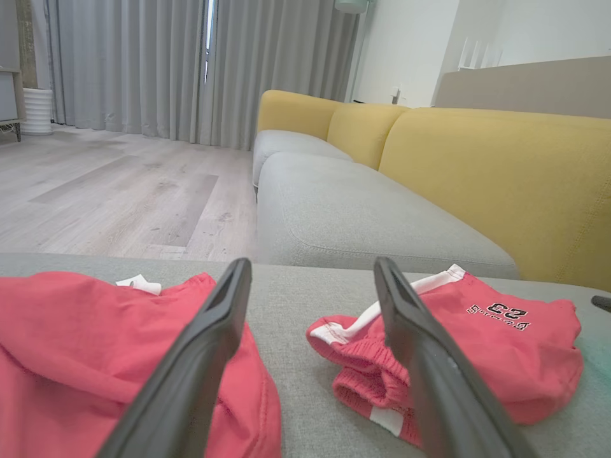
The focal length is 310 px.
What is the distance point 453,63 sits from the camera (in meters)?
1.71

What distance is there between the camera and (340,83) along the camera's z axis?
340.6 cm

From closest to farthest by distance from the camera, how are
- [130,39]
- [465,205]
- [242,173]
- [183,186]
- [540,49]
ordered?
[465,205] < [540,49] < [183,186] < [242,173] < [130,39]

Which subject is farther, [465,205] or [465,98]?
[465,98]

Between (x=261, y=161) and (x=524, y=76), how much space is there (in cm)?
121.9

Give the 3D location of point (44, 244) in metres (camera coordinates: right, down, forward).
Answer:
(-0.867, 0.052, 1.022)

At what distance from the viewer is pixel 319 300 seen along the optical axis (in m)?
0.33

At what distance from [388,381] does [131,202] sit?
5.331 feet

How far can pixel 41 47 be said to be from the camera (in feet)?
9.12

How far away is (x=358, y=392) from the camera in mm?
185

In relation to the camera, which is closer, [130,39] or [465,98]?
[465,98]

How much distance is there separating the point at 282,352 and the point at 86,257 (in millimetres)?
278

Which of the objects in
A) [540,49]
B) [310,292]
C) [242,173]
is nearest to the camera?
[310,292]

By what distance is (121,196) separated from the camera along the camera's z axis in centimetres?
155.5

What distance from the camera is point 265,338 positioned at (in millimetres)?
260

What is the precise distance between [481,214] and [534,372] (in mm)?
760

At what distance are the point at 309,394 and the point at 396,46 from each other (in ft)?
8.67

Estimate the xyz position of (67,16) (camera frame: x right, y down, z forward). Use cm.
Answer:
(-216.3, -193.8, 281.2)

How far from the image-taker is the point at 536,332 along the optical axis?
28.6 centimetres

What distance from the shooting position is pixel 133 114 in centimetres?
321.3

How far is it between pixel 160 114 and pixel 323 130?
1762 millimetres

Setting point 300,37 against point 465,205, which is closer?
point 465,205

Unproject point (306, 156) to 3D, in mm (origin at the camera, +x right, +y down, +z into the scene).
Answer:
(5, -323, 1401)
